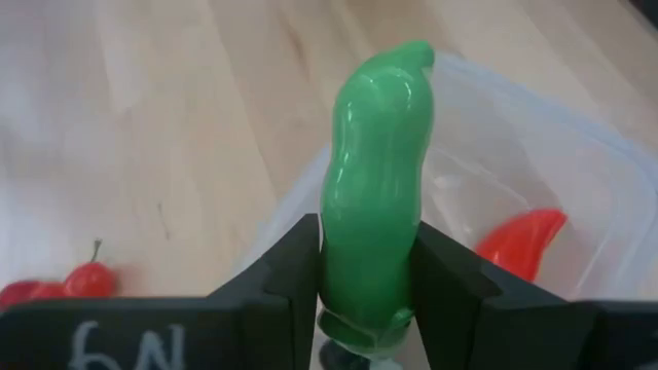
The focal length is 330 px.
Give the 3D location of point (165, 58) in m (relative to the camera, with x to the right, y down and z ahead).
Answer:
(-0.126, -0.098, 0.258)

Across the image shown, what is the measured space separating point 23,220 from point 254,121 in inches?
7.12

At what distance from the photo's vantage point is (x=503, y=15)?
21.9 cm

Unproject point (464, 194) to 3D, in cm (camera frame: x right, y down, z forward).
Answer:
(7.8, 0.6, 19.0)

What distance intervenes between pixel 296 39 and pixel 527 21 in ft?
0.509

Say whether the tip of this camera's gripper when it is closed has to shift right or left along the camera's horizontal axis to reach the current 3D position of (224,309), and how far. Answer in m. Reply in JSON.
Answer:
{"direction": "left", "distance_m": 0.021}

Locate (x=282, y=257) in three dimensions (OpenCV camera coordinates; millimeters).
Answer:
(-10, 17, 75)

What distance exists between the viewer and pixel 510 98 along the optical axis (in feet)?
0.663

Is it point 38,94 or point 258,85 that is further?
point 38,94

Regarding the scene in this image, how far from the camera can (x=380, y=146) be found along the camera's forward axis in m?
0.083

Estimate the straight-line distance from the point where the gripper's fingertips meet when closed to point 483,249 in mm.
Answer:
82

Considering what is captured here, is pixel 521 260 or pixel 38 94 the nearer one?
pixel 521 260

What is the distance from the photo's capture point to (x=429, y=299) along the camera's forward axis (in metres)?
0.082

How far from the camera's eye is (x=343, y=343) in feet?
0.315

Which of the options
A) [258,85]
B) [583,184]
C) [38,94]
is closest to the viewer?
[583,184]

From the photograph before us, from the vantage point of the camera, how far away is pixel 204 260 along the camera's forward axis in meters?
0.205

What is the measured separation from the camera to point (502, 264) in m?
0.153

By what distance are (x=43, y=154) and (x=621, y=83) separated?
39.3cm

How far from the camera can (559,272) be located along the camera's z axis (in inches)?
6.72

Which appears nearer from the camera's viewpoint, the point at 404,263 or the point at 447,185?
the point at 404,263

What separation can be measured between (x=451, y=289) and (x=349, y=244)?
27 millimetres

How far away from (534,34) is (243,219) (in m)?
0.219

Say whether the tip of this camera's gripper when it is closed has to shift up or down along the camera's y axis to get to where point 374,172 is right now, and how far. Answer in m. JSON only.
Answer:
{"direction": "up", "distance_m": 0.021}

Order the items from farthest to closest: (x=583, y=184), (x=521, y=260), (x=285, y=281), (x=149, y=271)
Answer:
(x=149, y=271) > (x=583, y=184) > (x=521, y=260) > (x=285, y=281)

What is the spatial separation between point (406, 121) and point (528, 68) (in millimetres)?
172

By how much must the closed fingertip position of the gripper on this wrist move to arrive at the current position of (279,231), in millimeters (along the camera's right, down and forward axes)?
(-40, 10, 93)

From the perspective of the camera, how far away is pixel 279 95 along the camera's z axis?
230 mm
